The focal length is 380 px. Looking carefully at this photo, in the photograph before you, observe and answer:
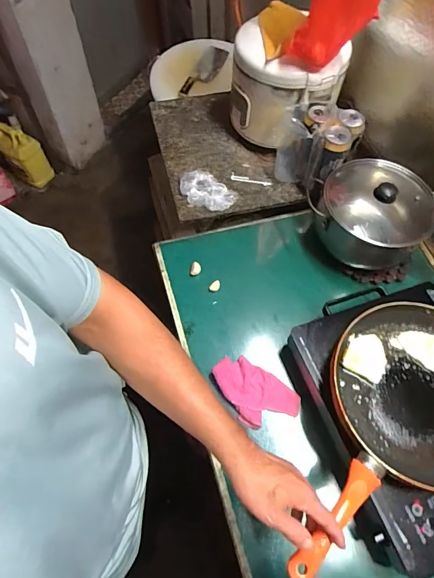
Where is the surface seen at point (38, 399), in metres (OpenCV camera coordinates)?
(-0.127, 0.079, 0.268)

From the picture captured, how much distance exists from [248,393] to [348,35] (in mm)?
715

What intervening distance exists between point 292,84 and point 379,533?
0.86m

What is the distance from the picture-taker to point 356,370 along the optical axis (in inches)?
24.69

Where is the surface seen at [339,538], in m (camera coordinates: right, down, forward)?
(0.145, 0.296, 0.445)

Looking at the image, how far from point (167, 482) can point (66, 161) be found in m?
1.66

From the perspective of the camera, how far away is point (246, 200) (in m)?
0.93

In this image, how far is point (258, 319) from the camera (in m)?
0.77

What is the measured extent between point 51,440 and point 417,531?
1.746 ft

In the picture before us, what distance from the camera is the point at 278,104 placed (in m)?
0.86

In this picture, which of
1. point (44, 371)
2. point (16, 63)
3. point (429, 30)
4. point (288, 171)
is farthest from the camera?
point (16, 63)

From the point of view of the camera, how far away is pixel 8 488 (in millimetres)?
240

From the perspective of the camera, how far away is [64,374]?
296 mm

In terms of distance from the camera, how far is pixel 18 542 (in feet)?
0.79

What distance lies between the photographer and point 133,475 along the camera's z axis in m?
0.43

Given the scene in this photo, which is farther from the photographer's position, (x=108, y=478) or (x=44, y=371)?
(x=108, y=478)

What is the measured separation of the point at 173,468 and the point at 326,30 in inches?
57.39

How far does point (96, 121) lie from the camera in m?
2.04

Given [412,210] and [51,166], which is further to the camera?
[51,166]

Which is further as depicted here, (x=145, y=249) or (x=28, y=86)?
(x=145, y=249)

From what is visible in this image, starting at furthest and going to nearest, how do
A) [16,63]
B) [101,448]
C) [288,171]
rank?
[16,63] > [288,171] > [101,448]

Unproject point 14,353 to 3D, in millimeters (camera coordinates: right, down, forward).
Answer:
(-136, 43, 253)

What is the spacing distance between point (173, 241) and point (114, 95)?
1.82 m
